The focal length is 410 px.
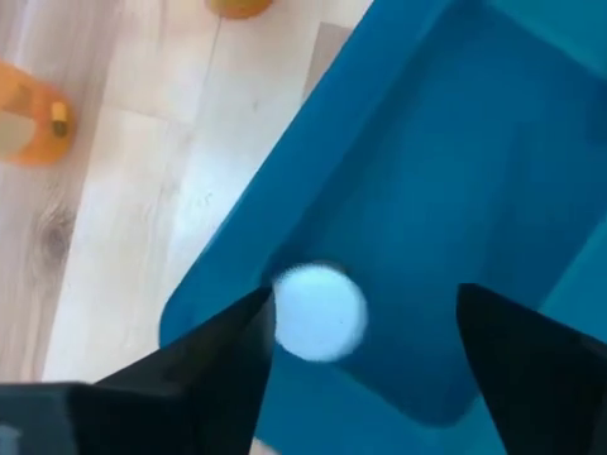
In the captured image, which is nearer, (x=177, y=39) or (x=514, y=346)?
(x=514, y=346)

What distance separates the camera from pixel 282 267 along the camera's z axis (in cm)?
18.0

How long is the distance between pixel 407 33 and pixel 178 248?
0.136 meters

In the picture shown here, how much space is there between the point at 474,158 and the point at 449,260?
4.5 centimetres

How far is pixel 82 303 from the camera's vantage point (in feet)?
0.629

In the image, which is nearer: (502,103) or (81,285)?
(502,103)

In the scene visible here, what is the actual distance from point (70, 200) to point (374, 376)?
15.8cm

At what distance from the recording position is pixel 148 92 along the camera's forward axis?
0.187 m

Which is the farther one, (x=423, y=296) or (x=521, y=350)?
(x=423, y=296)

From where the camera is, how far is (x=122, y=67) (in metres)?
0.188

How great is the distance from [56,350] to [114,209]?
7.2 cm

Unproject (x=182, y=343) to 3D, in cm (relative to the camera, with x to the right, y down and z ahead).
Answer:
(-2.1, 2.1, 7.3)

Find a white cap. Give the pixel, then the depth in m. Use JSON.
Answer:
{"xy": [319, 311], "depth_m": 0.115}

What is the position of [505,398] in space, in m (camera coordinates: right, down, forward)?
(0.041, 0.034, 0.079)

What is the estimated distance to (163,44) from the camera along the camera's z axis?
186mm

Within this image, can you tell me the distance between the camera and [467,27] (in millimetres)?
171

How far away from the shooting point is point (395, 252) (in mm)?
176

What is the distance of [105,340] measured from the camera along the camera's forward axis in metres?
0.191
